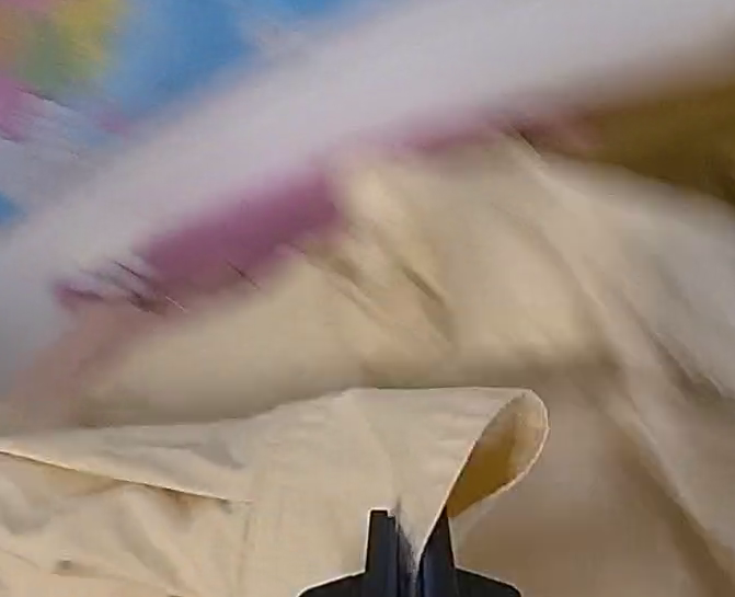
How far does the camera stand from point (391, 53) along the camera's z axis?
355 mm

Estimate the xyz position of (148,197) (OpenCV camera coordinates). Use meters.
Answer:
(-0.188, -0.089, 0.559)

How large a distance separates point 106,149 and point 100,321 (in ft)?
0.542

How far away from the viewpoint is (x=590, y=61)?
30.6 centimetres

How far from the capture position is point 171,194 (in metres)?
0.545

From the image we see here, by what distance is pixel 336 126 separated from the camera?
0.415 m

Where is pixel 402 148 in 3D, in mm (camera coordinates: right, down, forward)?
(21, -92, 406)

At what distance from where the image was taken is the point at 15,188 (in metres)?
0.645

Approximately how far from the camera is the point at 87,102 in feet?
1.613

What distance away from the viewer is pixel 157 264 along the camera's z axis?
61.5cm

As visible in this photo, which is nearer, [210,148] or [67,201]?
[210,148]

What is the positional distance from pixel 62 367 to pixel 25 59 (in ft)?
0.892

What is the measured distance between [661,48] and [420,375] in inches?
7.47

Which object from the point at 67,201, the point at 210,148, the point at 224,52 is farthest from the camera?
the point at 67,201

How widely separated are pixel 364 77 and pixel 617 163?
18.2 cm

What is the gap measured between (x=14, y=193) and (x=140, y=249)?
184 millimetres

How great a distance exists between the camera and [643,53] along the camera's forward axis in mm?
288

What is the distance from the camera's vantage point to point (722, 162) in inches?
8.09

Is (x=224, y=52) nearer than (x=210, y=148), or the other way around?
(x=224, y=52)

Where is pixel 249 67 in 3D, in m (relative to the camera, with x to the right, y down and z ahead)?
(-0.074, -0.145, 0.404)

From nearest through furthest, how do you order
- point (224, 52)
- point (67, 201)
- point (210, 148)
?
1. point (224, 52)
2. point (210, 148)
3. point (67, 201)

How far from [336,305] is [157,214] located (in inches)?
11.95
